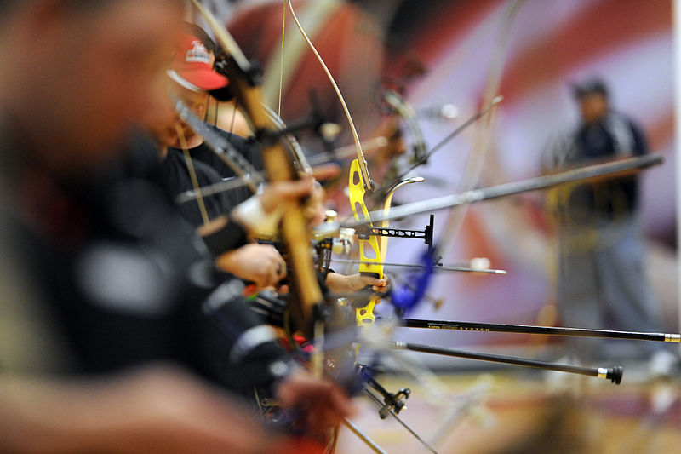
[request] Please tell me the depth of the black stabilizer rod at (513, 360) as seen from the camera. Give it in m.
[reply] 3.032 m
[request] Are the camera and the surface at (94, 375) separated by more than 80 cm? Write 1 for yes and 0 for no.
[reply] 1
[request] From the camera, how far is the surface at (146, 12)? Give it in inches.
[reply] 82.5 in
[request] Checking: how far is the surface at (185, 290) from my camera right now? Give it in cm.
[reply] 231.6 cm
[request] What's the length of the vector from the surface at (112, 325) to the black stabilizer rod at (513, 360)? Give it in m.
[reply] 1.345 m
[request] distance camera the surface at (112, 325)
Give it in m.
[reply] 2.116 m
